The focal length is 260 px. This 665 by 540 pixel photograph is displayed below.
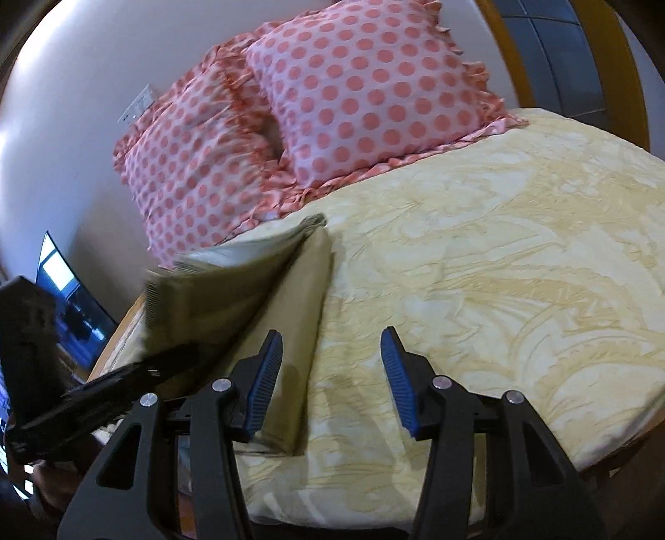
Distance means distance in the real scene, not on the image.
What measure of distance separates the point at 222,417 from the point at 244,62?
24.87 inches

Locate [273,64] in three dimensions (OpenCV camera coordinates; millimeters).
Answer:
(-109, -380, 348)

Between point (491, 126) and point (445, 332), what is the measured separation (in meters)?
0.374

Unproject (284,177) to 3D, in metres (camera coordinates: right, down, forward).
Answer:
(-0.099, -0.192, 0.497)

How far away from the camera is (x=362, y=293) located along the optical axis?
0.586 feet

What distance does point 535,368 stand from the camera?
8.3 centimetres

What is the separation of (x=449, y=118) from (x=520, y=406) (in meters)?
0.405

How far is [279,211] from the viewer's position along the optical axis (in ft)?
1.418

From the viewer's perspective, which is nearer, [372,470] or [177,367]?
[372,470]

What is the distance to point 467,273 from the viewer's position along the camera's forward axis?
0.144 meters

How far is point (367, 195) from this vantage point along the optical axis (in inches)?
12.87

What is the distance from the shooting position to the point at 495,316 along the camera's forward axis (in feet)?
0.376

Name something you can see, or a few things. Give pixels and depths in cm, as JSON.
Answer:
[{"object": "pants", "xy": [287, 315], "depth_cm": 17.0}, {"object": "bedspread", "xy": [498, 270], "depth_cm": 13.4}]

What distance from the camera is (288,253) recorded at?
0.213 metres

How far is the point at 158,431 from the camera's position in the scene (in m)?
0.050

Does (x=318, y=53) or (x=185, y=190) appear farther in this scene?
(x=185, y=190)

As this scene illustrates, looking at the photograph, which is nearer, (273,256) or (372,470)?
(372,470)
